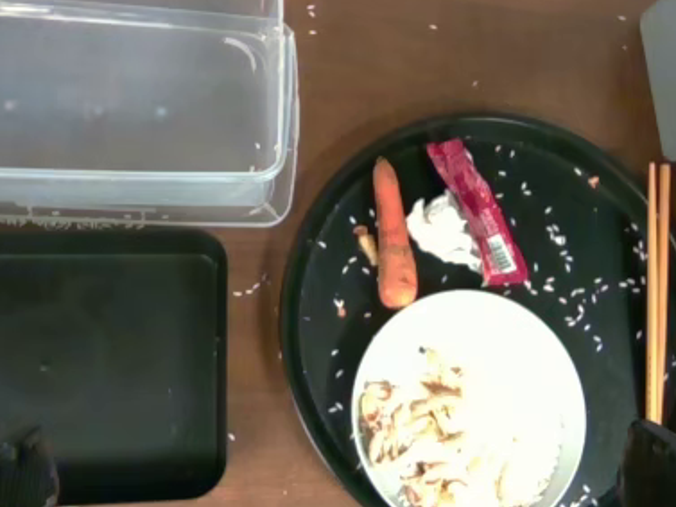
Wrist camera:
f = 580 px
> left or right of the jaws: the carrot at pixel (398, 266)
right
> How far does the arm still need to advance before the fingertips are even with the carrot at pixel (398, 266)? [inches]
13.1
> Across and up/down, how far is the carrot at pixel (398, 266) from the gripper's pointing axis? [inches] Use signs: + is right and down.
[1.7, 5.5]
